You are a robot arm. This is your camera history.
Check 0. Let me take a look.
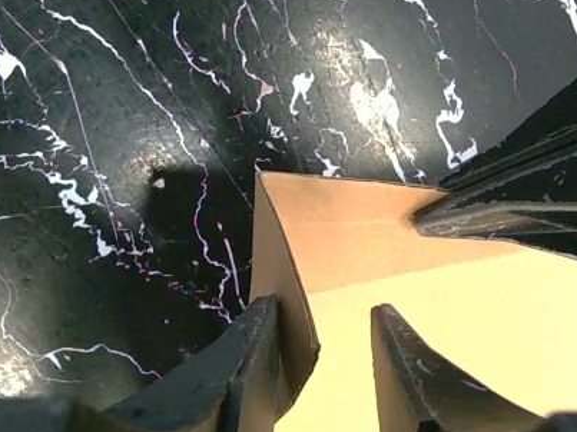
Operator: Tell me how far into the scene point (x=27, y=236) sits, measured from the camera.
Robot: 0.238m
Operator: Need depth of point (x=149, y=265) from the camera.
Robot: 0.257m
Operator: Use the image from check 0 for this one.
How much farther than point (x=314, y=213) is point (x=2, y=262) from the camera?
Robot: 0.065m
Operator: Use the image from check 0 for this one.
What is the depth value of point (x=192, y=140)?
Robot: 0.258m
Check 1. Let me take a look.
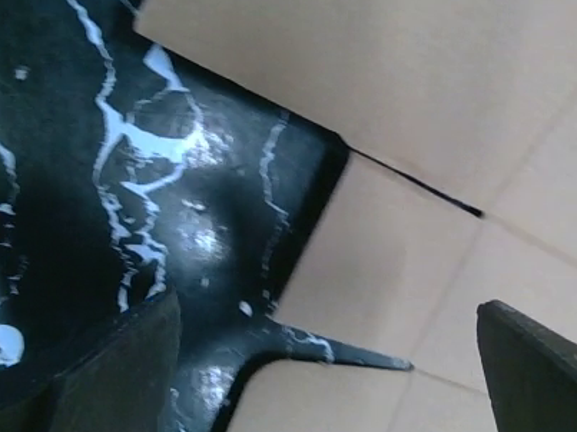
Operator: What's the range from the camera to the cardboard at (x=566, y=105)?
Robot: 0.189m
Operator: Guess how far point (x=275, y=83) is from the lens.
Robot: 0.161m
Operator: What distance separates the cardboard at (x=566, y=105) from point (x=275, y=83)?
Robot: 0.105m
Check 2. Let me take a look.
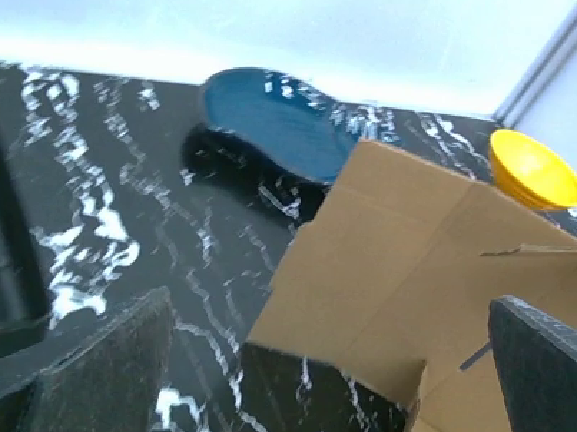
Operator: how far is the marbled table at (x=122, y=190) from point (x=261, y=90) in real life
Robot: 0.192m
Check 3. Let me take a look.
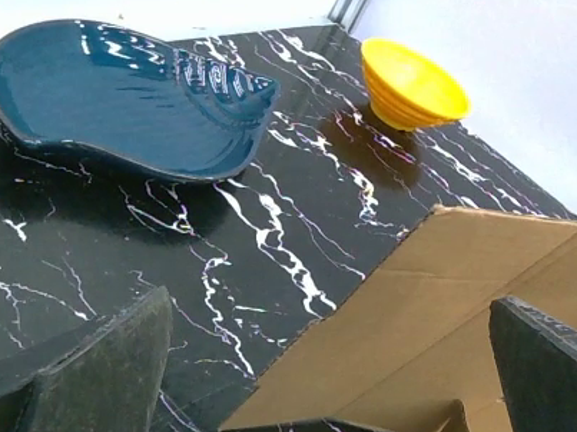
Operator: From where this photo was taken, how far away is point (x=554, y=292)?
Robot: 0.177m
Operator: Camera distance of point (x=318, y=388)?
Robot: 0.241m
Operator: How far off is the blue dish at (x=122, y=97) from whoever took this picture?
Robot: 0.390m
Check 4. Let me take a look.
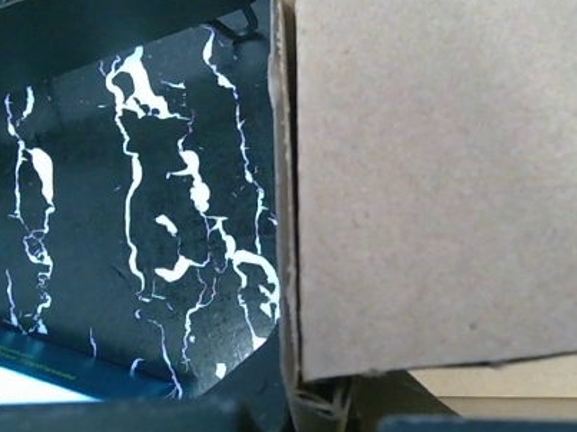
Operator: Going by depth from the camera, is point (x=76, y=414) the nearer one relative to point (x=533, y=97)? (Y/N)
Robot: Y
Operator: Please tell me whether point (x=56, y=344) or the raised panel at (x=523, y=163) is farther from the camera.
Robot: point (x=56, y=344)
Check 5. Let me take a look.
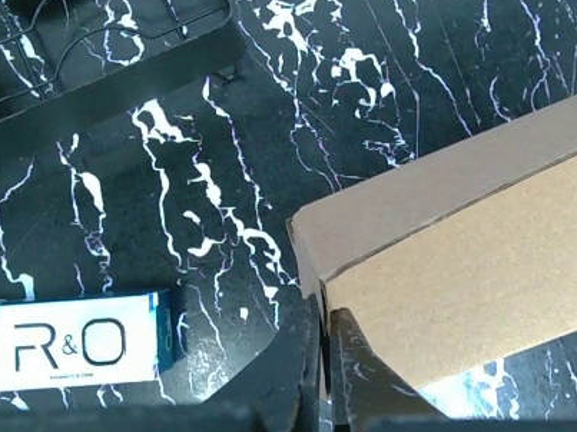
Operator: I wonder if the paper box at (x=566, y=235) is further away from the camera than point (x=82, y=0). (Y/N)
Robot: N
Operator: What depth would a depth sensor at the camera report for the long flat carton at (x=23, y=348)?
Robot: 0.312m
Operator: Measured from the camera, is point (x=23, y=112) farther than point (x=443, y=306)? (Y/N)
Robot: Y
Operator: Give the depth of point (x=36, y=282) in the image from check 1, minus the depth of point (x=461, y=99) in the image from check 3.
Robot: -0.419m
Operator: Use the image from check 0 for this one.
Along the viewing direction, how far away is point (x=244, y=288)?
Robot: 0.274m
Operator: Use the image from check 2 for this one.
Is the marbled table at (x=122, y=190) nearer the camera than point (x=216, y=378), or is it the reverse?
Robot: point (x=216, y=378)
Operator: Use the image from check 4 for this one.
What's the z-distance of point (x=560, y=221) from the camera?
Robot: 0.065m
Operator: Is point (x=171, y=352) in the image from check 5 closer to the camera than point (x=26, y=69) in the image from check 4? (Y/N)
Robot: N
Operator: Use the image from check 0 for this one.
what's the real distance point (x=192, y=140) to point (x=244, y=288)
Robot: 0.074m
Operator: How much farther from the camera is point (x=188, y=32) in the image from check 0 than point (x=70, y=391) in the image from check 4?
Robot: 0.044m
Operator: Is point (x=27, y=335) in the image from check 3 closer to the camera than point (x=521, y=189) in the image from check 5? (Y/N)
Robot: N
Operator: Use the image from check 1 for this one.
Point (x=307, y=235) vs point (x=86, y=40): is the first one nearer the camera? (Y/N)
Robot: N
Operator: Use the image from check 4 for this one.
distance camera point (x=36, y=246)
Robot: 0.261m
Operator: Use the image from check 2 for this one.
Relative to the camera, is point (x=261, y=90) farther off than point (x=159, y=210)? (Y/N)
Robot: Y
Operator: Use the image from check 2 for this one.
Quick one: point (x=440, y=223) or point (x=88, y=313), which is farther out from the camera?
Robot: point (x=88, y=313)
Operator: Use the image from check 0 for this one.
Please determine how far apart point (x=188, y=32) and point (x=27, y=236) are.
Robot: 0.111m
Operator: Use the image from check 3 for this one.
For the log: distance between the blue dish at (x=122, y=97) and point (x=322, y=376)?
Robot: 0.250m
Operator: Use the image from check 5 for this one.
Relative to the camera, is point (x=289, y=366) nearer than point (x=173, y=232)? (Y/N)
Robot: Y
